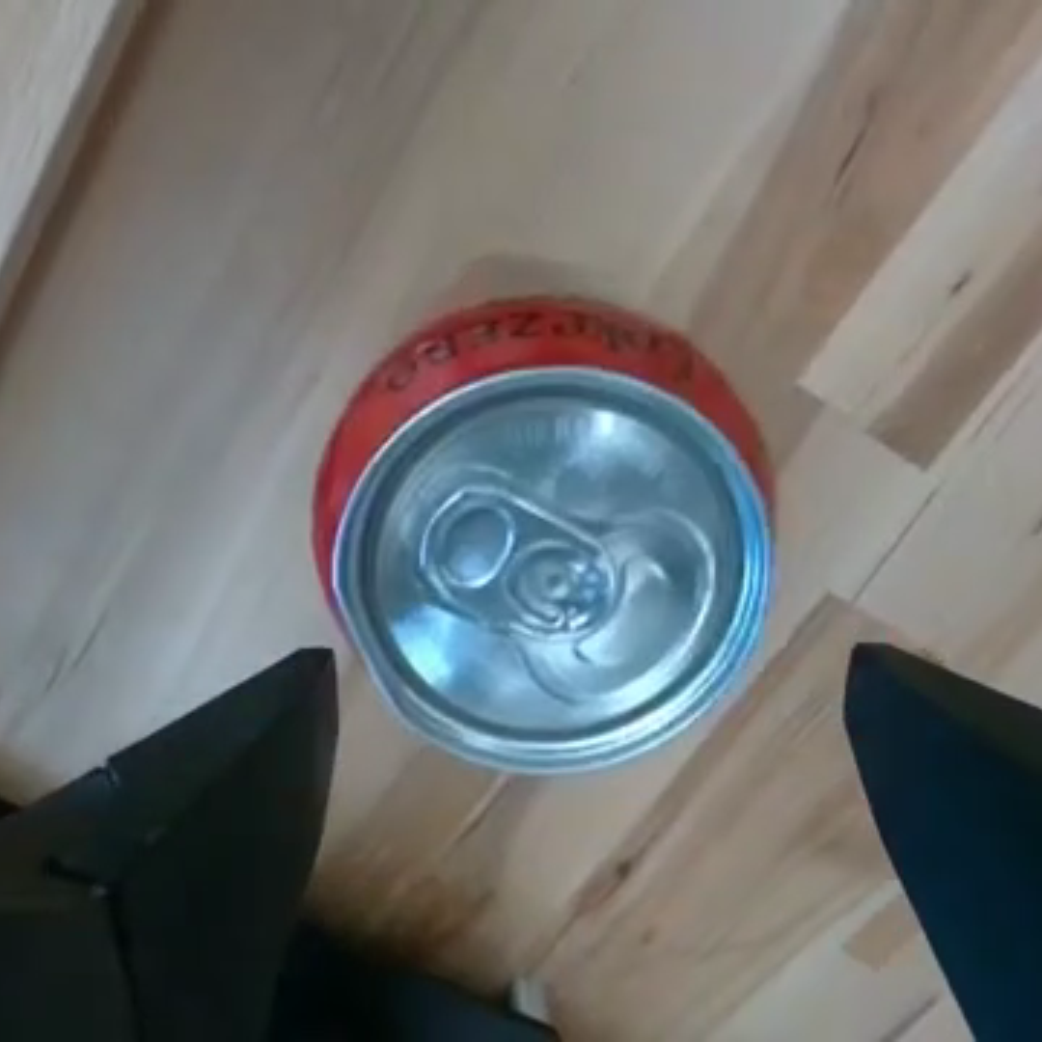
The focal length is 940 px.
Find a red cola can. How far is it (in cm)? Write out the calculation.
Pixel: (545, 519)
Opposite edges: (542, 299), (542, 771)
Size in pixels = 771 - 299 = 472 px
Actual size ≈ 6.2 cm
Distance = focal length × actual size / size in pixels = 940 × 6.2 / 472 = 12.3 cm
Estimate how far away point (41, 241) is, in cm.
21.5
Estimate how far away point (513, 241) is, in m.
0.220
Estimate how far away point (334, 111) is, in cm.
20.8
